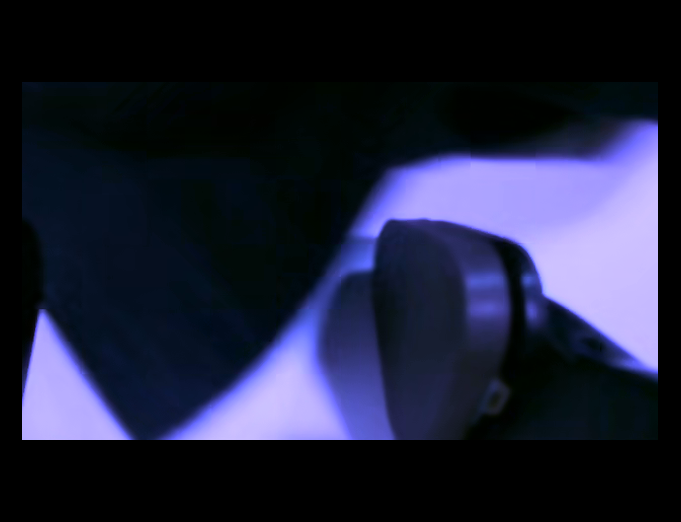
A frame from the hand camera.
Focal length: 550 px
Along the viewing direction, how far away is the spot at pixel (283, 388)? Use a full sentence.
The distance between the lens and the spot at pixel (283, 388) is 4.9 inches.
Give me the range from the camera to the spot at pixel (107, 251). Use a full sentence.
Relative to the camera, the spot at pixel (107, 251) sits at a depth of 5.2 inches.
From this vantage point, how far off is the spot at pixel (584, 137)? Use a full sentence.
In camera coordinates, the spot at pixel (584, 137) has a depth of 5.7 inches.
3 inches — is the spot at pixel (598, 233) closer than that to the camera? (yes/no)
no
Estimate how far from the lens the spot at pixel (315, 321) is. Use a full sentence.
Relative to the camera, the spot at pixel (315, 321) sits at a depth of 5.1 inches.
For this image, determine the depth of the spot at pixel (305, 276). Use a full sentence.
The estimated depth of the spot at pixel (305, 276) from the camera is 5.2 inches.
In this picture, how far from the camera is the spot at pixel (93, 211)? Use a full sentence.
The spot at pixel (93, 211) has a depth from the camera of 5.3 inches.
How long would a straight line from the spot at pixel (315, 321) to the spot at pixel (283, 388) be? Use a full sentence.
The actual distance between the spot at pixel (315, 321) and the spot at pixel (283, 388) is close to 0.7 inches.
